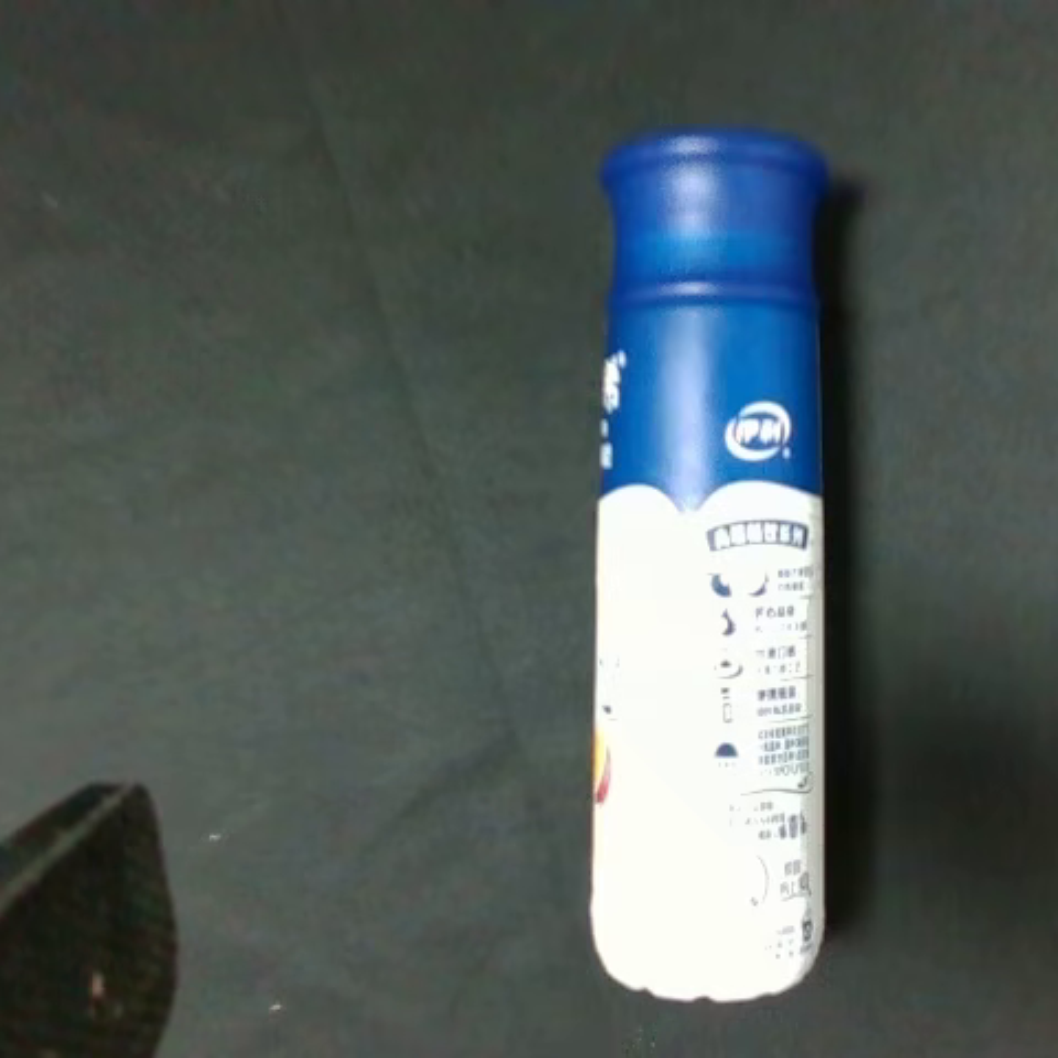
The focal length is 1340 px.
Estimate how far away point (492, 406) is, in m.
0.32
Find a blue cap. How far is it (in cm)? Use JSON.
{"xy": [713, 203], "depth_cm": 27.1}
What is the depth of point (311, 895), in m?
0.33
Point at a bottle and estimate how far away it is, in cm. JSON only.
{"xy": [708, 682], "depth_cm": 27.2}
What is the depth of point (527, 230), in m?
0.32
